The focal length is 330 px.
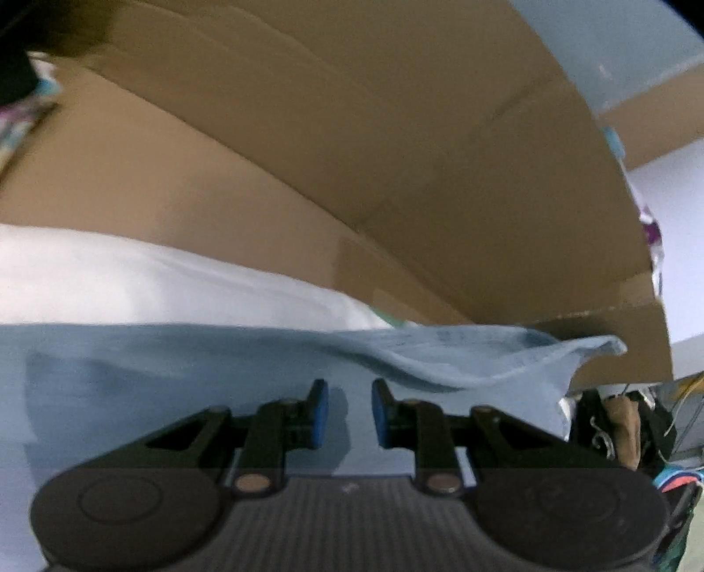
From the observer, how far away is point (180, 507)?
0.153 feet

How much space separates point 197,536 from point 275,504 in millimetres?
16

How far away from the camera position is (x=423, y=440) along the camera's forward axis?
3.05 inches

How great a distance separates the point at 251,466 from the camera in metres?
0.065

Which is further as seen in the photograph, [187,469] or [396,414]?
[396,414]

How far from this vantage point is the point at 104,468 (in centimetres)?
5.2

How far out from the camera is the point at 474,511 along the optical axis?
48mm

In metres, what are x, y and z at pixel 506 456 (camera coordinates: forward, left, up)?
(0.066, -0.037, -0.037)

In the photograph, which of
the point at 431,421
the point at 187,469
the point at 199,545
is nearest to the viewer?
the point at 199,545

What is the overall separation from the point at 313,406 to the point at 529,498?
0.076 metres

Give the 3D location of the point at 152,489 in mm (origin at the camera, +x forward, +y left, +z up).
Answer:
(49, 41, -38)

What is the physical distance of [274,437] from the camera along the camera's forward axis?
0.258ft

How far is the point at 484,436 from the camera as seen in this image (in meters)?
0.077

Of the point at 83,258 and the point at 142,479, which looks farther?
the point at 83,258

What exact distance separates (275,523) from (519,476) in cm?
5.0

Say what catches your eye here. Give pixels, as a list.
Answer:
- light blue denim garment (175, 374)

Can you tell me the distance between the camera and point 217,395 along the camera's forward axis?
0.134 metres
